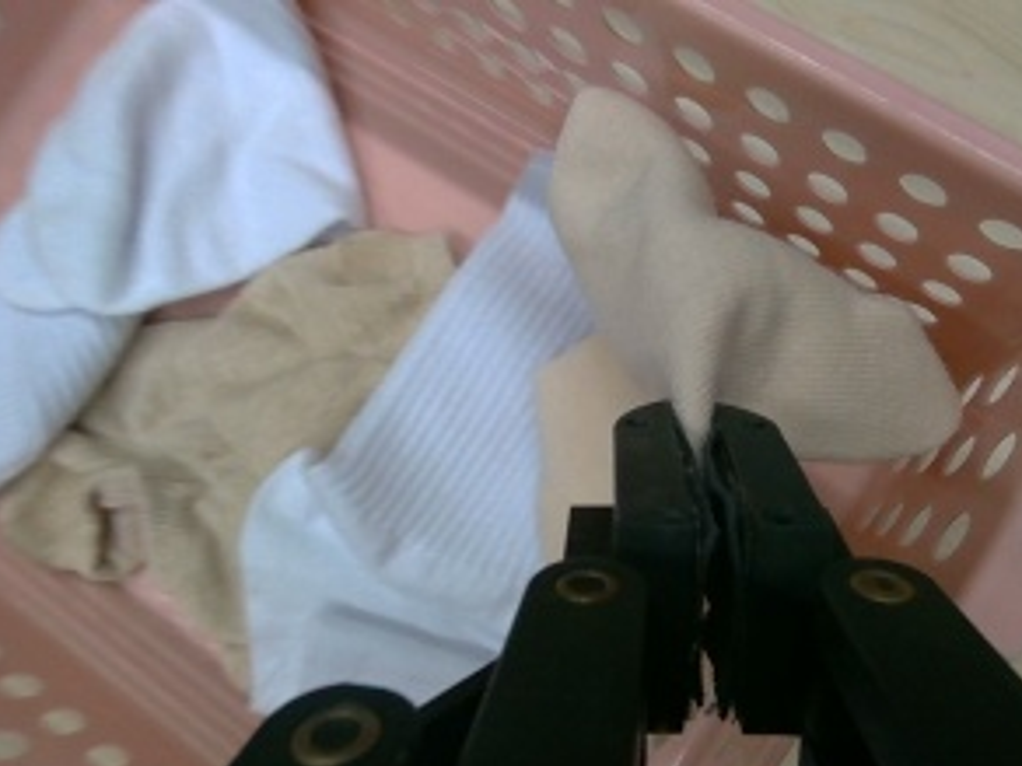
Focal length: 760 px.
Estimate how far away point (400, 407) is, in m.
0.177
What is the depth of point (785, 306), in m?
0.127
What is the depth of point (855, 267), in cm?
16.6
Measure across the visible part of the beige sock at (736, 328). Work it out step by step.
Physical size: about 8.4 cm
Edges: (555, 190), (901, 453)
Size in the image = sqrt((901 - 555)^2 + (453 - 190)^2) = 435 px
